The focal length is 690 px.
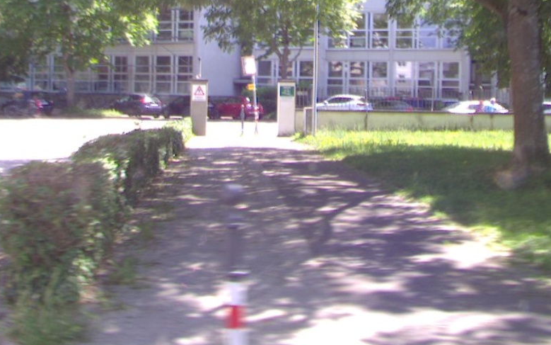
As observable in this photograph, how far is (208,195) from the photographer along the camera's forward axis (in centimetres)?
901

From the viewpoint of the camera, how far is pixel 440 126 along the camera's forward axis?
24613 mm

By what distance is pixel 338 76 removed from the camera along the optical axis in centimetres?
5838

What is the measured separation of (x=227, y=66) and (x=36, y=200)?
5121 cm

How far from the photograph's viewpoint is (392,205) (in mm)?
8587

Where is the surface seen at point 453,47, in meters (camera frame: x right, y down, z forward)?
(13.58, -9.15, 52.48)

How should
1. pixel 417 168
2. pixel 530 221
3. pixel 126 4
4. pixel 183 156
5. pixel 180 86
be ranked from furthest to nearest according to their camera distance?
pixel 180 86 > pixel 183 156 > pixel 417 168 > pixel 126 4 > pixel 530 221

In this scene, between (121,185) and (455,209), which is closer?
(121,185)

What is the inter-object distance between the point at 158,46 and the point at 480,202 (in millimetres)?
45203

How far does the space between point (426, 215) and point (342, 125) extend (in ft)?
54.2

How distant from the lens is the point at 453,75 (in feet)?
186

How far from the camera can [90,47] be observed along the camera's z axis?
139 feet

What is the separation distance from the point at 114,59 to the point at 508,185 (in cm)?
4630

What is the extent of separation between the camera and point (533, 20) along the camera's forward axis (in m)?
10.5

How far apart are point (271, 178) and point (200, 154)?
5636mm

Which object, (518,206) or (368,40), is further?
(368,40)

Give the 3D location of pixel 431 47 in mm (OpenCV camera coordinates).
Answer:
(11976, -9223, 53027)

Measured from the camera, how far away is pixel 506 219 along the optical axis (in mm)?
7491

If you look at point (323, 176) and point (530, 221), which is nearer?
point (530, 221)

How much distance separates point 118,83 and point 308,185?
1704 inches

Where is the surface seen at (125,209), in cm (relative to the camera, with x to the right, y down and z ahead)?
(-160, 37, 747)

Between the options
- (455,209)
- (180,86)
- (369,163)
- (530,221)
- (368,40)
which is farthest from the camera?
(368,40)

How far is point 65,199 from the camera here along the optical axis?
15.7ft
